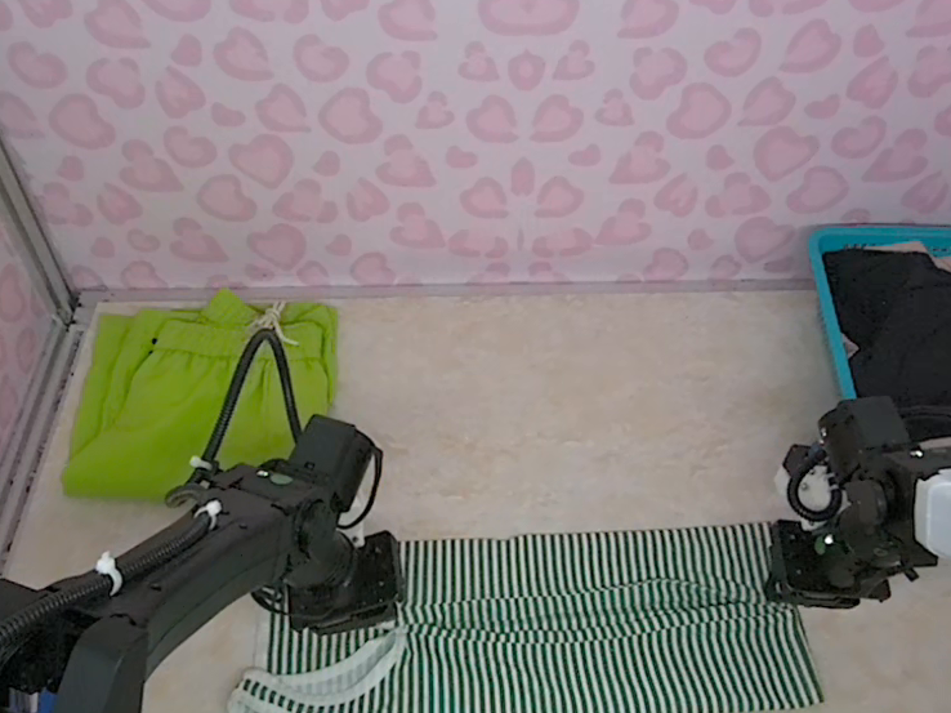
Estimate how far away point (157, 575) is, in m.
0.54
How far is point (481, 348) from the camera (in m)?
1.18
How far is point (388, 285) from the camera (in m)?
1.26
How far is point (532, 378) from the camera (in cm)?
115.0
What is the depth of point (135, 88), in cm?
104.7
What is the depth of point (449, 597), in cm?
93.6
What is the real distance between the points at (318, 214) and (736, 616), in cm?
66.4
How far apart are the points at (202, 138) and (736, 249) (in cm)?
66.6
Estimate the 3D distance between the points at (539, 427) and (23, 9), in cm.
69.2
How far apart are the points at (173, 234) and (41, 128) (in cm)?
19.2
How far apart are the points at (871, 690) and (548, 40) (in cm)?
71.7
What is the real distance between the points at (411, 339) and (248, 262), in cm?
24.1
